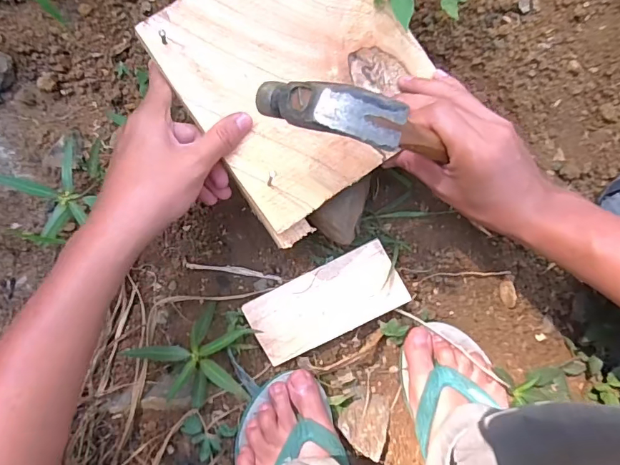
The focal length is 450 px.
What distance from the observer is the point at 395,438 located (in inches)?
19.35

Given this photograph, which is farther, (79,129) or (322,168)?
(79,129)

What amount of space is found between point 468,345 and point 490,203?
0.675ft

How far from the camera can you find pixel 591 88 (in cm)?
43.0

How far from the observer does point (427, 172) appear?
1.242 ft

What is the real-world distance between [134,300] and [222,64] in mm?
256

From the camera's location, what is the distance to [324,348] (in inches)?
19.22

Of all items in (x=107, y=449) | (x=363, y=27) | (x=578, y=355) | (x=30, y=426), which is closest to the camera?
(x=30, y=426)

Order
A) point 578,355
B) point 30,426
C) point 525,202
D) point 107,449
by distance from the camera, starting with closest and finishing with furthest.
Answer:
point 30,426 < point 525,202 < point 107,449 < point 578,355

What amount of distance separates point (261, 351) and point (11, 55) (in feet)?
1.33

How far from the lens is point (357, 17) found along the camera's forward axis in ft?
1.27

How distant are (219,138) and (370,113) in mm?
137

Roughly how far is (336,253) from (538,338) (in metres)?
0.24

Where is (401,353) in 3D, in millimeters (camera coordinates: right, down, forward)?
(99, 131, 495)

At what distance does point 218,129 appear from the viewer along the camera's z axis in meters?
0.34

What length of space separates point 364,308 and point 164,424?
231 mm

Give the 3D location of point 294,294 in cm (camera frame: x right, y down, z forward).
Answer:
(-1.5, 6.3, 46.6)

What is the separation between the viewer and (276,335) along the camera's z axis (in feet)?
1.54

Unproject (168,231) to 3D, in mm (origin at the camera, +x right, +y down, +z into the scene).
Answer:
(-150, -1, 483)

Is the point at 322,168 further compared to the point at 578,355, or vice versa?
the point at 578,355

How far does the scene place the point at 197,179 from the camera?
1.083 feet

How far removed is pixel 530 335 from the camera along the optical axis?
50.0cm

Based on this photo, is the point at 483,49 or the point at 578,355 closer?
the point at 483,49
